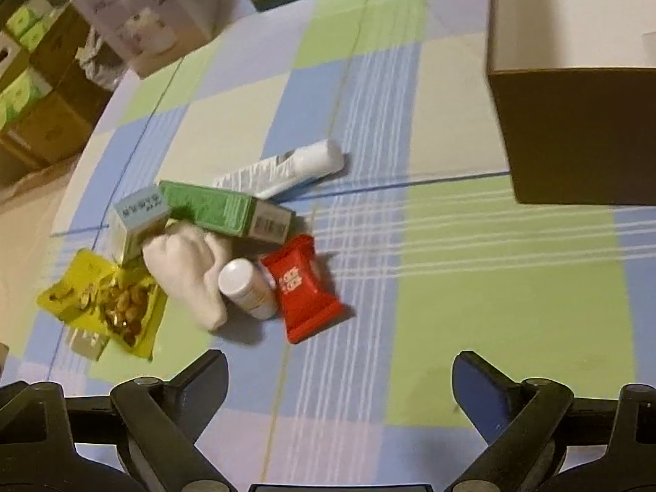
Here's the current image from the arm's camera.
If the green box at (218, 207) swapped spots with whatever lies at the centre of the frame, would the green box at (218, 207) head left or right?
Right
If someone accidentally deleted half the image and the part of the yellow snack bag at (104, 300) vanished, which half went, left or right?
Left
